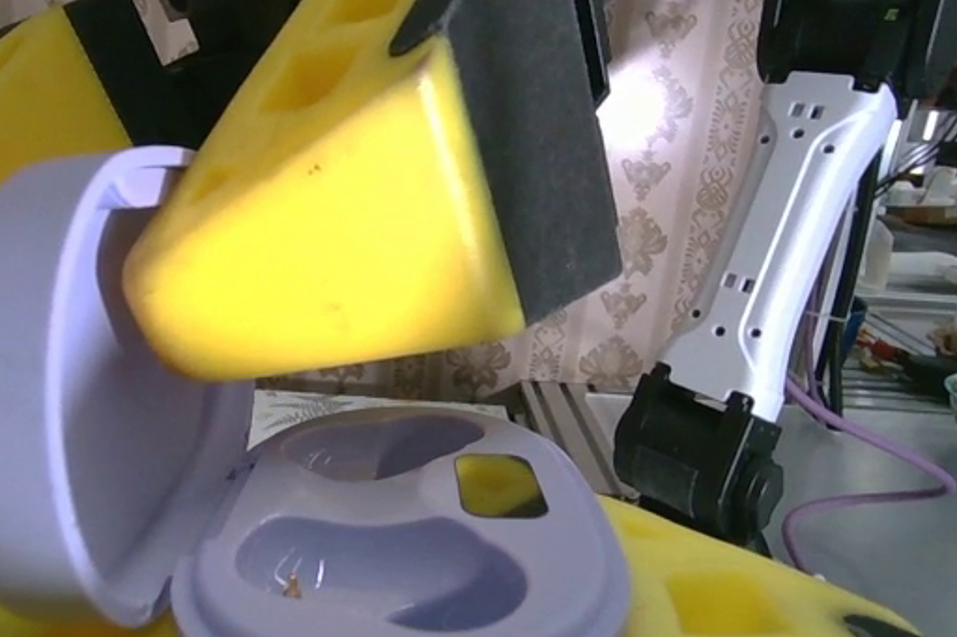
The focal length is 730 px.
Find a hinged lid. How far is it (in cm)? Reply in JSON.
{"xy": [47, 514], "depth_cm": 5.1}
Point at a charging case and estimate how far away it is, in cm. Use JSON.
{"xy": [326, 572], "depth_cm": 6.6}
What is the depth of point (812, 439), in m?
0.690
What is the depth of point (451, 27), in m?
0.069
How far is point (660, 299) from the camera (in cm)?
74.4
